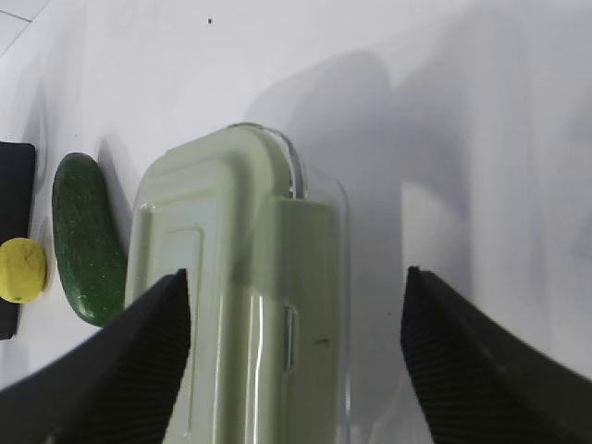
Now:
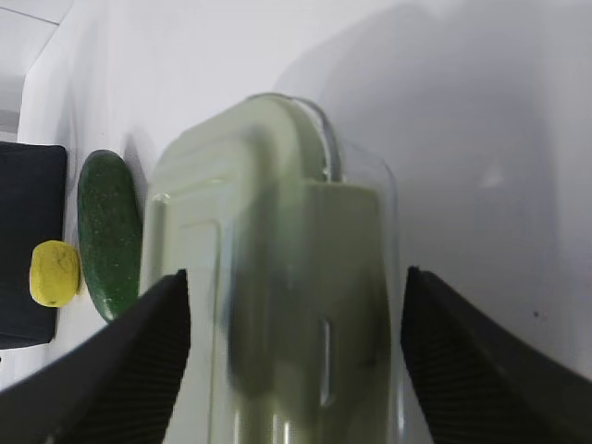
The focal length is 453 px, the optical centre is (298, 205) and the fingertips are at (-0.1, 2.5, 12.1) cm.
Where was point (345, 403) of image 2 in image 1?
[303, 370]
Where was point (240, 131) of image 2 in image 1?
[221, 154]
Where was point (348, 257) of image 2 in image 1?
[309, 258]
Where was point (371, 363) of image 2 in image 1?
[324, 342]
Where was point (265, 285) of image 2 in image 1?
[242, 283]
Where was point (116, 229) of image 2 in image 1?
[90, 230]
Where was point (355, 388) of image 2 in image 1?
[311, 359]
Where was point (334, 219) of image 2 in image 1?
[298, 228]
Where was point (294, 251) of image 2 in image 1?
[267, 254]
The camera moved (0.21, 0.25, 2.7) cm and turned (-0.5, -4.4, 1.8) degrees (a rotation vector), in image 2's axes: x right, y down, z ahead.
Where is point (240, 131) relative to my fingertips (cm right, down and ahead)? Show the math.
In image 1: (221, 154)
Lens distortion: small
Corrected for the turn = (221, 154) rotated by (0.5, 4.4, -1.8) degrees = (255, 152)
Parallax in y = 152 - 131 = 21 px
Pixels from centre = 152 - 205 = -53 px
Depth = (focal length * move down - pixels from centre * move ahead) / parallax = (453 * 0.25 - (-53) * 2.7) / 21 = (113.25 - (-143.1)) / 21 = 256.35 / 21 = 12.2 cm
Right of the camera = (x - centre x) * depth / focal length = (240 - 298) * 12.2 / 453 = -1.6 cm
Down from the camera = (y - centre y) * depth / focal length = (131 - 205) * 12.2 / 453 = -2.0 cm
Offset = (right, down, depth) - fingertips = (-1.6, -2.0, 12.2) - (-0.1, 2.5, 12.1) = (-1.5, -4.5, 0.1) cm
Would the fingertips close on that exact spot? no
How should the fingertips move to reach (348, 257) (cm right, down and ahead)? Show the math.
In image 1: (309, 258)
Lens distortion: small
Corrected for the turn = (309, 258) rotated by (0.5, 4.4, -1.8) degrees = (346, 253)
Parallax in y = 253 - 257 = -4 px, too small to triangulate
Estimated depth: about 10.8 cm
Right of the camera = (x - centre x) * depth / focal length = (348 - 298) * 10.8 / 453 = 1.2 cm
Down from the camera = (y - centre y) * depth / focal length = (257 - 205) * 10.8 / 453 = 1.2 cm
Offset = (right, down, depth) - fingertips = (1.2, 1.2, 10.8) - (-0.1, 2.5, 12.1) = (1.3, -1.3, -1.3) cm
Would the fingertips close on that exact spot? maybe
